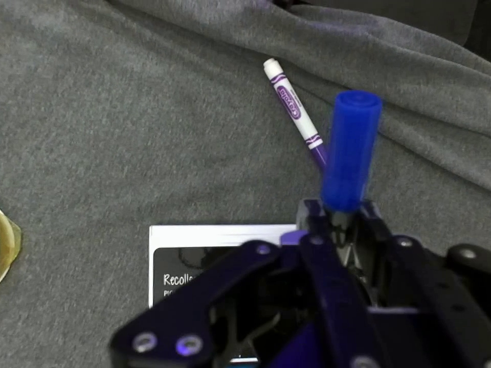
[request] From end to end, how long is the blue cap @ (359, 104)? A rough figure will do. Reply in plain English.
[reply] Roughly 5 cm.
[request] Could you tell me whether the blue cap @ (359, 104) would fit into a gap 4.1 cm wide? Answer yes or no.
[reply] Yes.
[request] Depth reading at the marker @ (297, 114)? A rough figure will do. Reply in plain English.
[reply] Roughly 35 cm.
